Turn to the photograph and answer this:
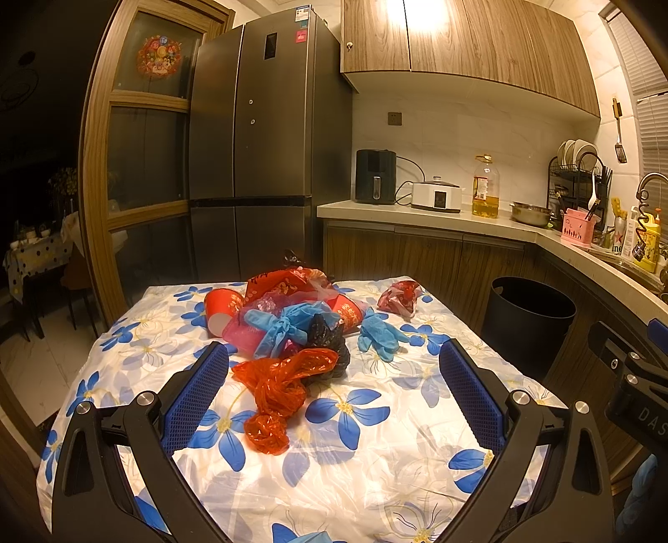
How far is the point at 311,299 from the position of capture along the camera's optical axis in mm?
390

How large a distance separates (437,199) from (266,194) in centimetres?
80.2

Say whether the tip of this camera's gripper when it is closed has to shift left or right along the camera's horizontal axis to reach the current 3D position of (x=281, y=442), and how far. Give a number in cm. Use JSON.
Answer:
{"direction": "left", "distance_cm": 5.2}

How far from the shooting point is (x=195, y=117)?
1.037 meters

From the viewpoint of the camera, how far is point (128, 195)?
92.6cm

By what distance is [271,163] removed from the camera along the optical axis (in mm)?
988

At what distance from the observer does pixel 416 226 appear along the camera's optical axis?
1018 mm

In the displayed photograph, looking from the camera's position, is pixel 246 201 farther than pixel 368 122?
No

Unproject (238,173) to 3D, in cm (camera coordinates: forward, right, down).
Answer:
(105.1, -42.3, -44.8)

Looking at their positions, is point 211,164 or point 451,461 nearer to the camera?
point 451,461

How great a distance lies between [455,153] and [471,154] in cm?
10.9

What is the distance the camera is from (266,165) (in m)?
0.996

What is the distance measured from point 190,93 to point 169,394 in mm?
1597

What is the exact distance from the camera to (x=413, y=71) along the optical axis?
0.946 metres

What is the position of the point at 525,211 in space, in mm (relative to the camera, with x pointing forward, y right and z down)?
(1091, 1054, -337)

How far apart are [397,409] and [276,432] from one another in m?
0.156

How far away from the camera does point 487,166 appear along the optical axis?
1.105m

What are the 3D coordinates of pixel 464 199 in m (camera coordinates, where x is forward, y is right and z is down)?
(1.378, 0.805, -0.446)

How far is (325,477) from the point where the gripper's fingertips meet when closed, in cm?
18.0

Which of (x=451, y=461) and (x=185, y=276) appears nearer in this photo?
(x=451, y=461)

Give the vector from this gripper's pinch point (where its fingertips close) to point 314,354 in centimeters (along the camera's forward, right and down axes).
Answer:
(13.0, -1.8, 5.0)

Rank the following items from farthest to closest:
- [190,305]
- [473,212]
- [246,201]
1. [473,212]
2. [246,201]
3. [190,305]

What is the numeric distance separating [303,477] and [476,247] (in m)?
1.037

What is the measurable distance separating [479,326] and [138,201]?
1.783 meters

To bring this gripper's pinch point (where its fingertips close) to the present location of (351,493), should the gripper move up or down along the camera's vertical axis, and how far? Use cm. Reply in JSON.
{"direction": "down", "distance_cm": 17.8}

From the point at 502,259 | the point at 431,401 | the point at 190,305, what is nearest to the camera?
the point at 431,401

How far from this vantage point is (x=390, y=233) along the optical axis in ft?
3.485
